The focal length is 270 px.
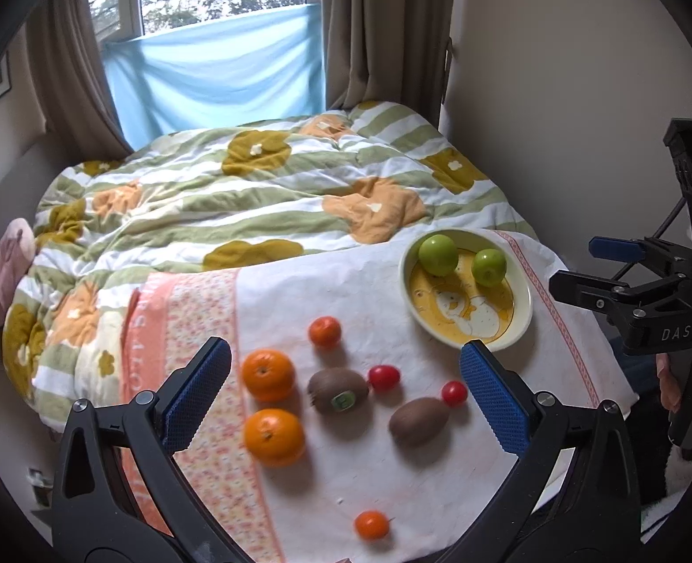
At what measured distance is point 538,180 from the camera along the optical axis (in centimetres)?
76.4

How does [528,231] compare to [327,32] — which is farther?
[327,32]

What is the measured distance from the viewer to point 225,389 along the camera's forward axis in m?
0.274

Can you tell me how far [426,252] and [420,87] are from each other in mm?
1237

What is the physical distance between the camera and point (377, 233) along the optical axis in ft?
2.193

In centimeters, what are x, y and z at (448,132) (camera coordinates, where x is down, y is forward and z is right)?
(-77.1, 119.4, 54.1)

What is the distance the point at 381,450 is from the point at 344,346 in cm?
12.9

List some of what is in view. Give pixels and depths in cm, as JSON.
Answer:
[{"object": "green striped flowered quilt", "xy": [260, 205], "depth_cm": 71.7}, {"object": "white cloth", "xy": [348, 470], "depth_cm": 23.1}]

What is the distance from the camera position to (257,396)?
0.818 ft

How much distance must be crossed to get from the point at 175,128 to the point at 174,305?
1297 millimetres

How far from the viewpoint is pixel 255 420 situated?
0.727 ft

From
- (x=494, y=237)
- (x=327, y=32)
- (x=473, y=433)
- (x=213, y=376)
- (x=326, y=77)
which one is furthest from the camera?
(x=326, y=77)

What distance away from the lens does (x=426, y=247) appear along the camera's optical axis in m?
0.346

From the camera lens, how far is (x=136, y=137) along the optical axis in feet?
3.252

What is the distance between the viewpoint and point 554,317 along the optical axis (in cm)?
33.2

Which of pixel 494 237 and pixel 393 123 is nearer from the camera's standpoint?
pixel 494 237

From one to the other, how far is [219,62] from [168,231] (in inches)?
37.34

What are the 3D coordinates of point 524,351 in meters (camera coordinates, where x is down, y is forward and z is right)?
(0.100, 0.304, 0.241)
